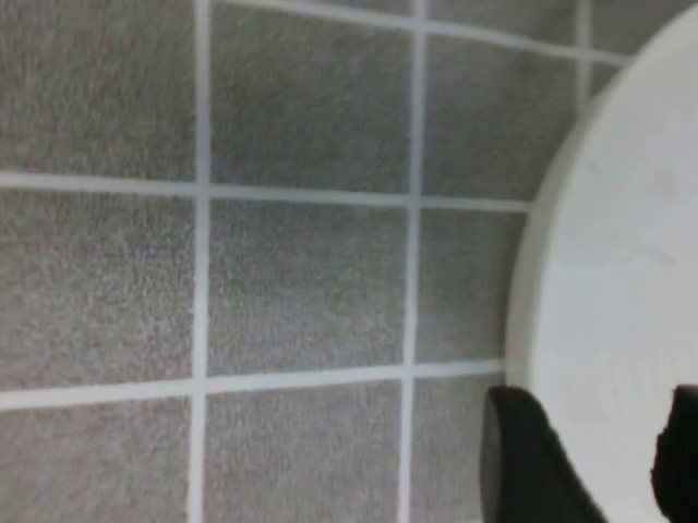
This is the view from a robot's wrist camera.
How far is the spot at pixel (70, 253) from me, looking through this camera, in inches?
5.2 inches.
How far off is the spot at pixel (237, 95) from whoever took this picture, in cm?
14.6 centimeters.
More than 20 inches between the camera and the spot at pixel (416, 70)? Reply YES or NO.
NO.
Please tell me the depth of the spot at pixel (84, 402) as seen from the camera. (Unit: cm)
13.3 centimeters.
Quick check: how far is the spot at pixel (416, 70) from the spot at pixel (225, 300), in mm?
74 millimeters.
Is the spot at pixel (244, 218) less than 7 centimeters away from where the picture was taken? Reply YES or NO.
NO.
